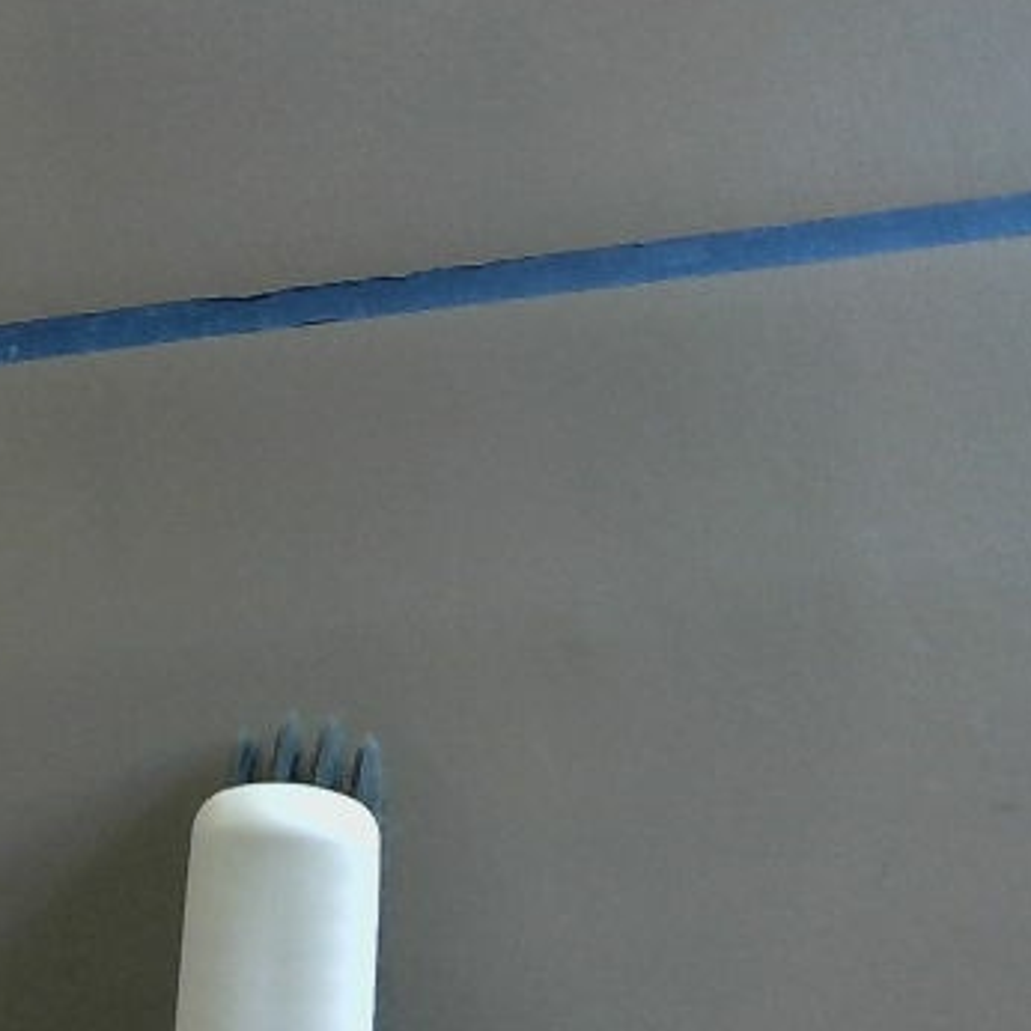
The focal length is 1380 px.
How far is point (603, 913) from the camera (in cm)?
33.0
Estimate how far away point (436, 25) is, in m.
0.343
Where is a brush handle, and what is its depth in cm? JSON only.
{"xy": [284, 856], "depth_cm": 28.5}
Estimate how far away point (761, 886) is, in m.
0.328
